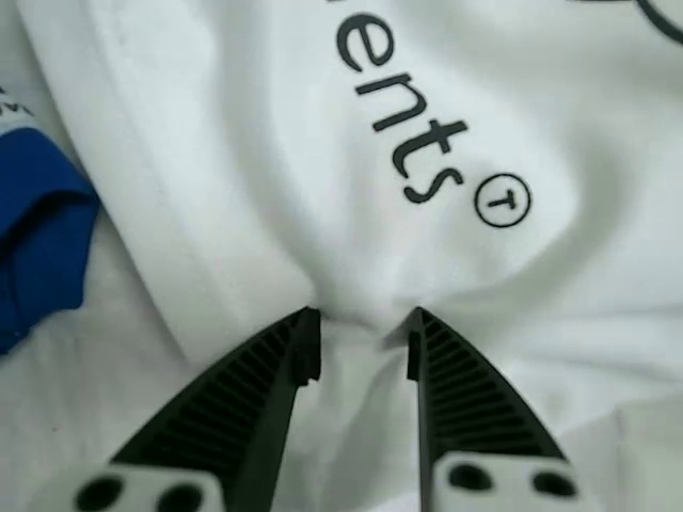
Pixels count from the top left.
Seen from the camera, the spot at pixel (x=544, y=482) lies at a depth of 82 mm.
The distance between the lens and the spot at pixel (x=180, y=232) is 139 mm.
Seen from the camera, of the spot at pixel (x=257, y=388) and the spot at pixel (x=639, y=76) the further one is the spot at pixel (x=639, y=76).
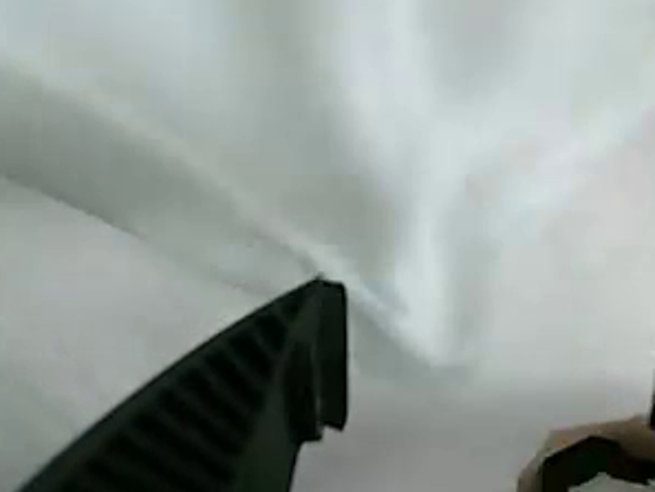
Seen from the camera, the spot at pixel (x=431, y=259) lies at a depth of 188 mm.
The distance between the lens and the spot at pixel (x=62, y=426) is 212 mm.
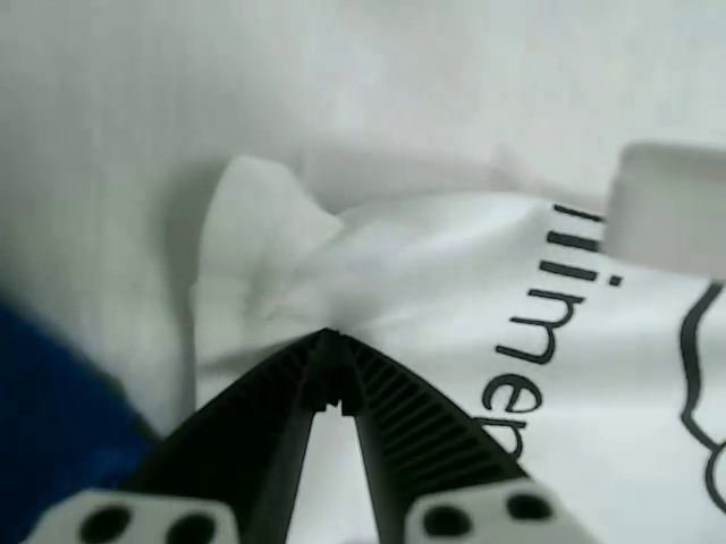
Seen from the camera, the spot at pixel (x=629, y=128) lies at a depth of 138 mm.
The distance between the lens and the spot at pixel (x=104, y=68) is 116 mm.
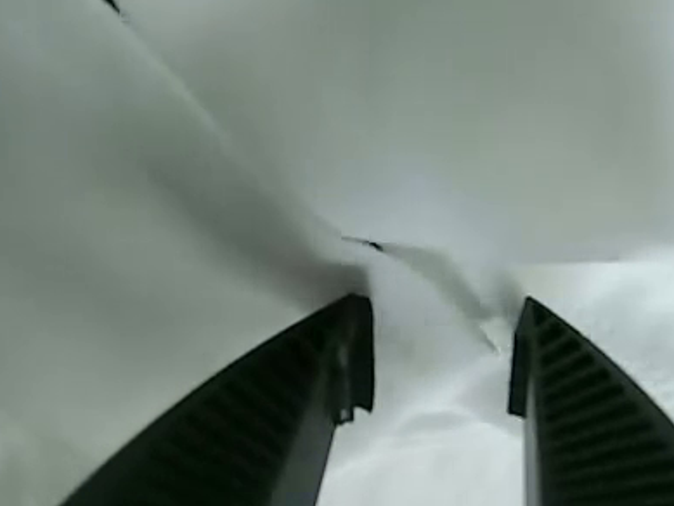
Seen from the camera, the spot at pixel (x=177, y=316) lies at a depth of 155 mm.
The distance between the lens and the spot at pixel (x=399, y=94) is 126 mm.
